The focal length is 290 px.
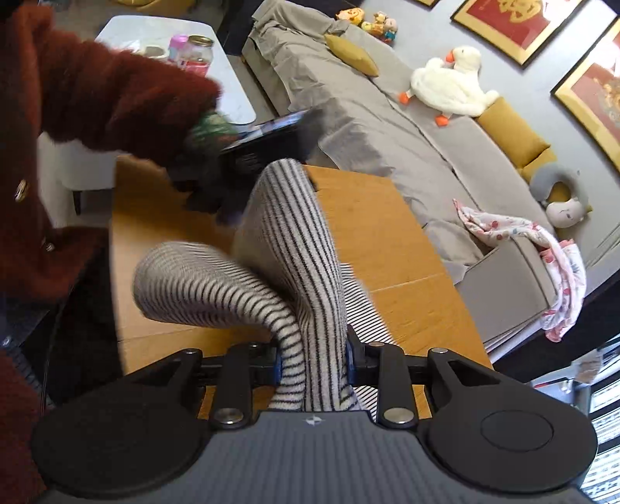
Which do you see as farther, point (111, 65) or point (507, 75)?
point (507, 75)

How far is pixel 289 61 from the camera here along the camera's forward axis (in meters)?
1.337

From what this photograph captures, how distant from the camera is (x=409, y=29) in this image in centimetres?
155.4

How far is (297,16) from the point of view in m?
1.587

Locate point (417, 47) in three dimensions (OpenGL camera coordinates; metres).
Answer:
(0.744, 1.542, -1.549)

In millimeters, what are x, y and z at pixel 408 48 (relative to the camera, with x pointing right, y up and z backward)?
(695, 1573, -1603)

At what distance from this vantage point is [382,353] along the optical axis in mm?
91

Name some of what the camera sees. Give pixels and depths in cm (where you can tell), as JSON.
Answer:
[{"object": "striped garment", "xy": [295, 248], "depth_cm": 10.2}, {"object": "white side table", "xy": [227, 84]}]

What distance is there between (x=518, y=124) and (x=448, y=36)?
2.776 feet

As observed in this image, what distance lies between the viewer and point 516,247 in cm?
64.9

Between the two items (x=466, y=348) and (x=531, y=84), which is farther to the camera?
(x=531, y=84)

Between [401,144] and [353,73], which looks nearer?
[401,144]

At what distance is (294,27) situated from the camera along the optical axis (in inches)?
64.22

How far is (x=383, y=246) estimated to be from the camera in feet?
1.628

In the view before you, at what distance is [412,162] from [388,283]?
0.756m

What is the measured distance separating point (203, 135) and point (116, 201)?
5.69 inches

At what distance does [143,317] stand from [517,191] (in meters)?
1.462

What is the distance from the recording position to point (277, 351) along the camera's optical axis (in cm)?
10.1
